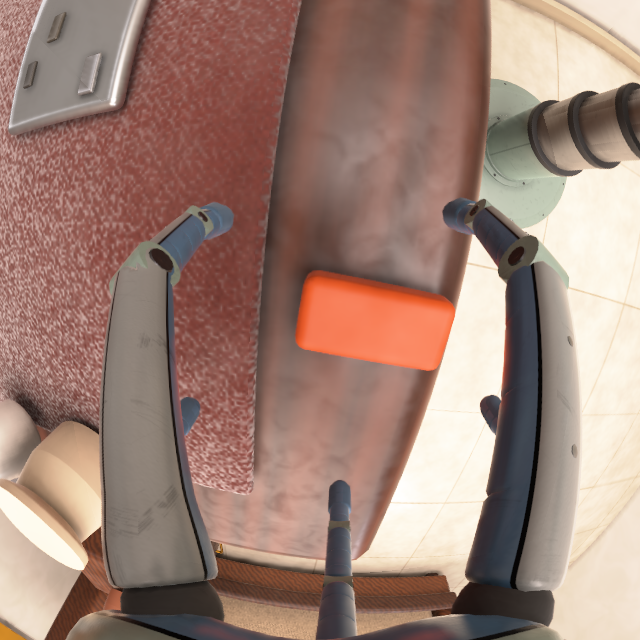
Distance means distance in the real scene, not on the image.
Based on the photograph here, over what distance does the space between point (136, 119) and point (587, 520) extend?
3.14 meters

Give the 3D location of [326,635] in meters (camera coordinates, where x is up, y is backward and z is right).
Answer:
(-0.108, -0.073, 0.002)

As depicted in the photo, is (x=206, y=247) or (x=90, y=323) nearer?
(x=206, y=247)

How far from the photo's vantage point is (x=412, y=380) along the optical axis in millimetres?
242

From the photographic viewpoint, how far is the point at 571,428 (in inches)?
1.43

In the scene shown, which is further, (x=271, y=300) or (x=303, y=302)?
(x=271, y=300)

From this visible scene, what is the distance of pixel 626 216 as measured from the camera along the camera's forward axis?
90.0 centimetres

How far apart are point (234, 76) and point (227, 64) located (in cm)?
1.1

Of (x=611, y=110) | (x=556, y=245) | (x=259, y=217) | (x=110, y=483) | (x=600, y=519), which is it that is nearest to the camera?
(x=110, y=483)

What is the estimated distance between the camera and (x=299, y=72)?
17.2 centimetres

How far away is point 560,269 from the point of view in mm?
61

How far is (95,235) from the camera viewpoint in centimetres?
19.3

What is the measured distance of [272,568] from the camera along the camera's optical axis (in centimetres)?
174.6

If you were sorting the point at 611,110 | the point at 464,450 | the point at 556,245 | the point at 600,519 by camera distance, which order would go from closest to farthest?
1. the point at 611,110
2. the point at 556,245
3. the point at 464,450
4. the point at 600,519

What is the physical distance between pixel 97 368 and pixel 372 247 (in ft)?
0.80

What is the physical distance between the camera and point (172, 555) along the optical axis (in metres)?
0.03

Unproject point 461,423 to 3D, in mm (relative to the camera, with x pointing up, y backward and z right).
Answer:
(-445, -1253, 609)

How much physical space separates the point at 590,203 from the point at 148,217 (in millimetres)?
1445

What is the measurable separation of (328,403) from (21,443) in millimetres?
319

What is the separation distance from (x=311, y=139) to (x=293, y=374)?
169 millimetres

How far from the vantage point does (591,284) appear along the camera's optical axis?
3.333 ft

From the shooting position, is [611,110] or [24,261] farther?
[611,110]

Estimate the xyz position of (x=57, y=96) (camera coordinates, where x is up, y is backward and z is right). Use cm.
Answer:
(16.6, -14.2, -19.5)
